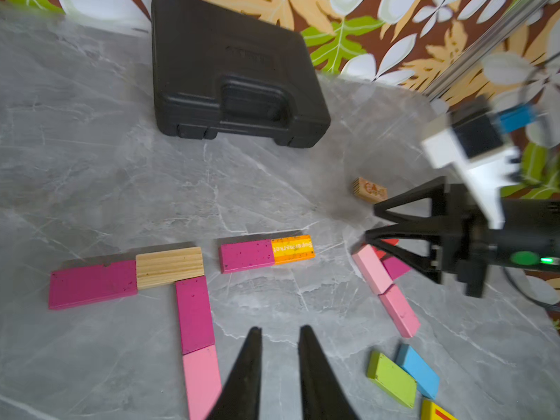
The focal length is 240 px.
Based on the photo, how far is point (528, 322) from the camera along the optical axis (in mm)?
457

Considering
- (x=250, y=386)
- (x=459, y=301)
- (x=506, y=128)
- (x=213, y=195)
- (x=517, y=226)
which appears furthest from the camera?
(x=459, y=301)

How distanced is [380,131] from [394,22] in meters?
0.21

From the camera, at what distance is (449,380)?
13.05 inches

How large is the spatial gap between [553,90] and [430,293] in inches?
20.29

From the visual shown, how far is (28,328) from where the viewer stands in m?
0.19

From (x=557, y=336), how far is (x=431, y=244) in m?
0.54

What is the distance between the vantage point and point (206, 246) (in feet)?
0.87

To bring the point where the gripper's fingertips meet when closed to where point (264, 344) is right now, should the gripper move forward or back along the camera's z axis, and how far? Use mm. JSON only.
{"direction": "forward", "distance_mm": 155}

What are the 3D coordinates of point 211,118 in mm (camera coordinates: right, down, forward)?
(-81, -101, 278)

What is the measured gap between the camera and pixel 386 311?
13.08 inches

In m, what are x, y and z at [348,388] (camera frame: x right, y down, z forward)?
(0.078, 0.190, 0.270)

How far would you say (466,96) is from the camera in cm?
64.4

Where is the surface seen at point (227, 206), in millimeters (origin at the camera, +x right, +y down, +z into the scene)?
(-65, -4, 293)

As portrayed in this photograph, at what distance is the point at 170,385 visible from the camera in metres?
0.21

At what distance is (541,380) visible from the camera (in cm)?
40.9

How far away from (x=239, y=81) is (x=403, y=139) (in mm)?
401

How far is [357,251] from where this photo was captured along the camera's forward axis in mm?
340

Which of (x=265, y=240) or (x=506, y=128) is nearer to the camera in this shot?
(x=506, y=128)

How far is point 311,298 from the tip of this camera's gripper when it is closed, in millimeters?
208

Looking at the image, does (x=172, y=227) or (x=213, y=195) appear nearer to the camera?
(x=172, y=227)

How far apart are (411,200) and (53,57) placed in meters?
0.44

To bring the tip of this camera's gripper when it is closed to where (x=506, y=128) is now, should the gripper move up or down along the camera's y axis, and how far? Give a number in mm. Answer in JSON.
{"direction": "up", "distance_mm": 103}

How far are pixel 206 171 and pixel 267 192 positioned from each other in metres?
0.08

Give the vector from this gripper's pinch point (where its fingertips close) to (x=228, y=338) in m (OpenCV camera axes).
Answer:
(-0.053, 0.072, 0.144)

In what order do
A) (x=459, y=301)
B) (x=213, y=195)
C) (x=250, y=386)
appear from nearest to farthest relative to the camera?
(x=250, y=386), (x=213, y=195), (x=459, y=301)

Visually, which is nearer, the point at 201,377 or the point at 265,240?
the point at 201,377
